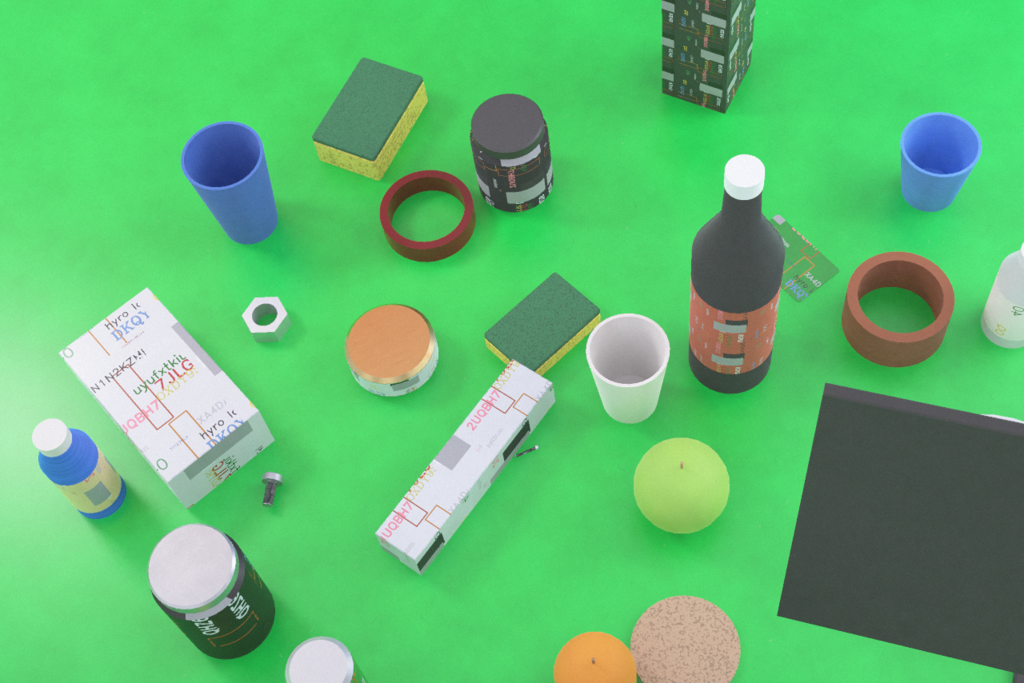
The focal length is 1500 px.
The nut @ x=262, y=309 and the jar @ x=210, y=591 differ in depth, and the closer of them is the jar.
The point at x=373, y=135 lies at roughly 1.50 m from the camera.
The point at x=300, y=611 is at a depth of 1.31 m.
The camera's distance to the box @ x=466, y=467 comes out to 1.32 m.
